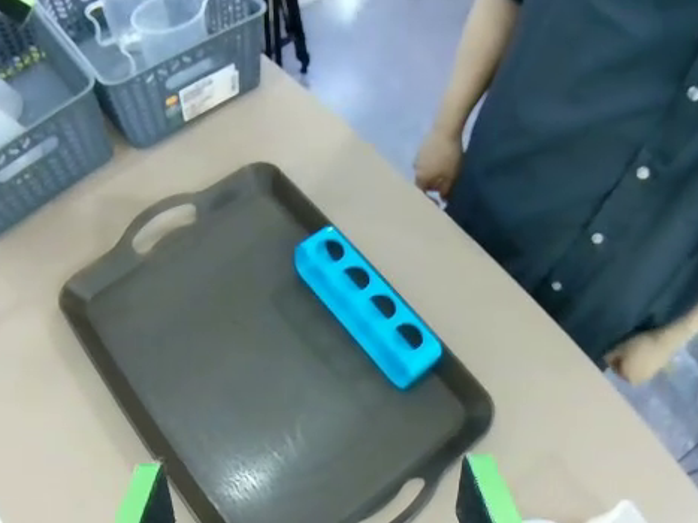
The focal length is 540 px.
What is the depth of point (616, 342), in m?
0.632
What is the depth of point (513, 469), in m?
0.497
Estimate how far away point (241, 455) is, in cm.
50.2
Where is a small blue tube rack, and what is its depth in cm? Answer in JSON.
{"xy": [365, 304], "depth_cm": 50.1}
